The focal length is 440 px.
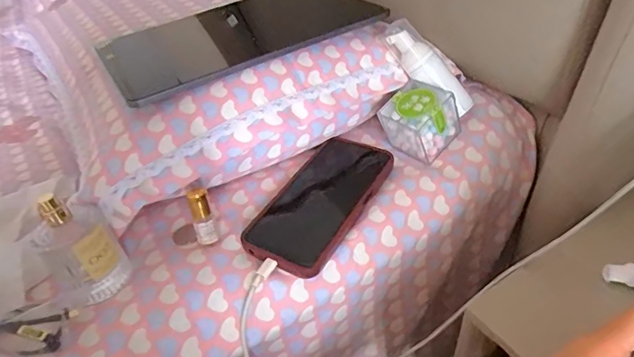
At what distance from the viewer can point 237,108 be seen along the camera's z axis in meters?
0.402

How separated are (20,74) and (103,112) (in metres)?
0.424

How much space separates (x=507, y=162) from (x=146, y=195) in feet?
1.145

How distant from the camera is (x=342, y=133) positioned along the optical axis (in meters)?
0.474

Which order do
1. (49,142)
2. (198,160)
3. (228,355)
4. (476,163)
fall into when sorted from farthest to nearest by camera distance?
(49,142) > (476,163) > (198,160) > (228,355)

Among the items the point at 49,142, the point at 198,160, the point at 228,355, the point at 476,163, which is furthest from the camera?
the point at 49,142

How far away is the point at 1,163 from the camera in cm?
53.0

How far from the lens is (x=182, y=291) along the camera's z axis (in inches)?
13.78

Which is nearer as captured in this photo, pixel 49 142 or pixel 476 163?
pixel 476 163

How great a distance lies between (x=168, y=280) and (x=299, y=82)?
217 mm

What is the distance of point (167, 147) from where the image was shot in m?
0.377

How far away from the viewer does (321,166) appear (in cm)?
47.0

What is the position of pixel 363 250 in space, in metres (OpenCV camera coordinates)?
(0.041, 0.063, 0.384)

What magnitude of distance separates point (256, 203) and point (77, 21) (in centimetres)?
42.2

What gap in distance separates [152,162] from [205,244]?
0.085 metres

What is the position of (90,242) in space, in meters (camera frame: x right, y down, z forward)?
(-0.175, 0.049, 0.337)

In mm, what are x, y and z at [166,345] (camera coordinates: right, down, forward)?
(-114, 126, 330)

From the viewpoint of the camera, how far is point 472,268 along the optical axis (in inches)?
19.76

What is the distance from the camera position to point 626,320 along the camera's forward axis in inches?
9.67

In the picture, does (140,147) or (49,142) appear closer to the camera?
(140,147)

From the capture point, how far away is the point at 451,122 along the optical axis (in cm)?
45.0

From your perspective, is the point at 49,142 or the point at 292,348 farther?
the point at 49,142

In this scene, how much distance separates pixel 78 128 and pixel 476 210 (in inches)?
17.05
